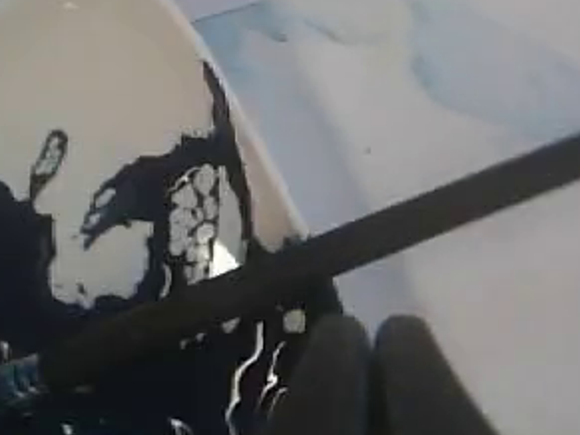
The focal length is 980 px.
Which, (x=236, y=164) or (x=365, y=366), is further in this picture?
(x=236, y=164)

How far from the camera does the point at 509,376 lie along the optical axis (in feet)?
0.83

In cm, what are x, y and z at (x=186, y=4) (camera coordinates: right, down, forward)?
(-3.3, -6.7, 30.9)

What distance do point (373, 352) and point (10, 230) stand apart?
232 millimetres

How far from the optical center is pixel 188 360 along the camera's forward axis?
286mm

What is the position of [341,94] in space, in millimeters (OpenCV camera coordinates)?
(15, -35, 282)

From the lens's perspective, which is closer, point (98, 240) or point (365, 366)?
point (365, 366)

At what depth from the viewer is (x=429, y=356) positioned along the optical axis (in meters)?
0.11

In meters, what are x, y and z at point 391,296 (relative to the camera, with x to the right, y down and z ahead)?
(0.028, 0.021, 0.269)

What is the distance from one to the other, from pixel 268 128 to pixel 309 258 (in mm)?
45

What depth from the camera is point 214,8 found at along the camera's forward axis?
11.99 inches

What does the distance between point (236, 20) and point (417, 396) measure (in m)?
0.22

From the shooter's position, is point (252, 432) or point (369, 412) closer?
point (369, 412)

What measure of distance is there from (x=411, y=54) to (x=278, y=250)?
0.07m

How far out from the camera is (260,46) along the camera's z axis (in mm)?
296

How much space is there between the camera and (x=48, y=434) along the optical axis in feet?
0.98

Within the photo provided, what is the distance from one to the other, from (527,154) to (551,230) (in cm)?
2.1

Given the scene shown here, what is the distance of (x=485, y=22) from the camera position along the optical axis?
26.6 centimetres

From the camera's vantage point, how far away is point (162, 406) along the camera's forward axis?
0.29 meters

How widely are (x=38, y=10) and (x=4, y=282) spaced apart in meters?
0.09

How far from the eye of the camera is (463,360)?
258 millimetres
